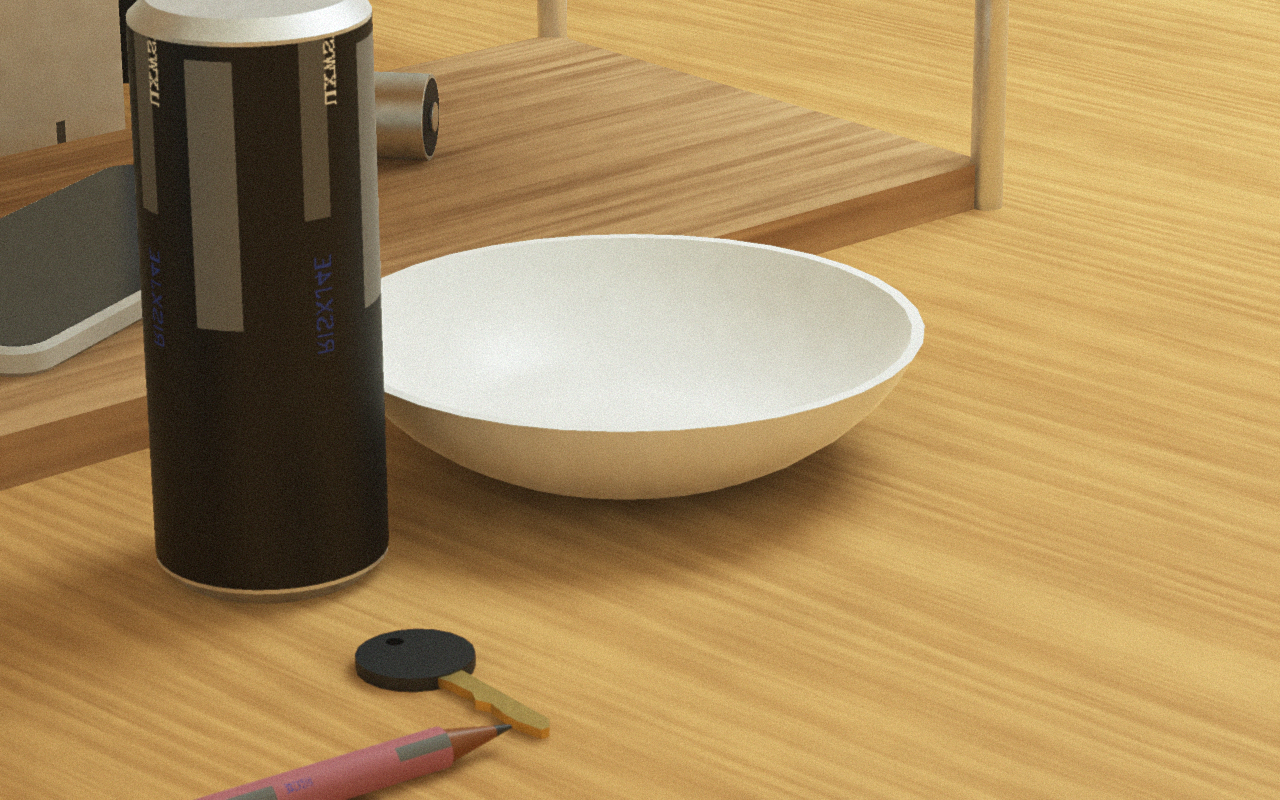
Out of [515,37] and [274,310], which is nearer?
[274,310]

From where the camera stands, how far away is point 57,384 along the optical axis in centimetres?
89.2

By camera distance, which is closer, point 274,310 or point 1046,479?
point 274,310

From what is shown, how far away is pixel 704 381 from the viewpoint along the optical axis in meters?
0.918

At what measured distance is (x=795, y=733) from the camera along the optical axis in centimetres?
73.5

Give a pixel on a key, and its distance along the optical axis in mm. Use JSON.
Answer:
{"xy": [438, 670], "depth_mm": 757}

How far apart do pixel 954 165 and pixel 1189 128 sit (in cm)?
12.0

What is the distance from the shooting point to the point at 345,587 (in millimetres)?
806

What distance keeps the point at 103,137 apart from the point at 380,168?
3.69 inches

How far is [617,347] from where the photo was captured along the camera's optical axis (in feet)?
3.047

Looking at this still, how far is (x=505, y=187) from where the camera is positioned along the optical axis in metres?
1.046

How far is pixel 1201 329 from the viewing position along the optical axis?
96.8 cm

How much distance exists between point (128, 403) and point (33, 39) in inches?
10.32

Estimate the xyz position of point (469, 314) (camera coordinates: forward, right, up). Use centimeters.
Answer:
(92.2, -4.4, 2.2)

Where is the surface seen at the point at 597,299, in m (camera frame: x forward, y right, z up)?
(0.936, -0.011, 0.026)

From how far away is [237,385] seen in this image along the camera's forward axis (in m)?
0.776

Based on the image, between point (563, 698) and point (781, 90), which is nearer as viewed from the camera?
point (563, 698)

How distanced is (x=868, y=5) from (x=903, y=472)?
1.512 feet
